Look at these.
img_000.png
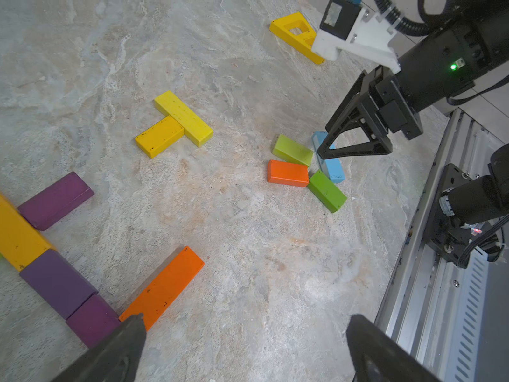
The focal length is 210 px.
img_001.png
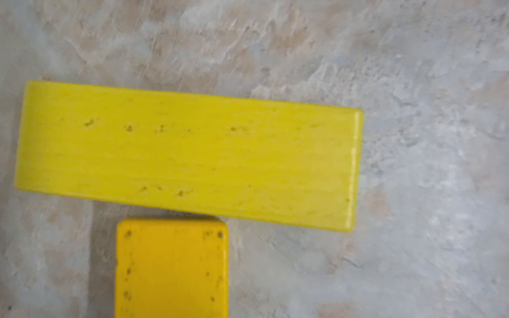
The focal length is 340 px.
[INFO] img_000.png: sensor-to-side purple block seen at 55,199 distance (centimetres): 21
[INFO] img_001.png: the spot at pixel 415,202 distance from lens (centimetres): 10
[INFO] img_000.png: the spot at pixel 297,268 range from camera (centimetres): 27
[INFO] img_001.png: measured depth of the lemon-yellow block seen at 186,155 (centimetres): 8
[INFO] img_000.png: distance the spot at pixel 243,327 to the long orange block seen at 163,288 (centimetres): 9
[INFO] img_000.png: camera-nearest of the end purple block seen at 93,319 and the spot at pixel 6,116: end purple block seen at 93,319
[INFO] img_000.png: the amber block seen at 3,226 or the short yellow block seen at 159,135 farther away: short yellow block
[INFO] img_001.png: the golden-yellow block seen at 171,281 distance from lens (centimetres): 8
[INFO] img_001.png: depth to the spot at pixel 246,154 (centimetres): 9
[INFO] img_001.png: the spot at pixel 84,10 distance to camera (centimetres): 9
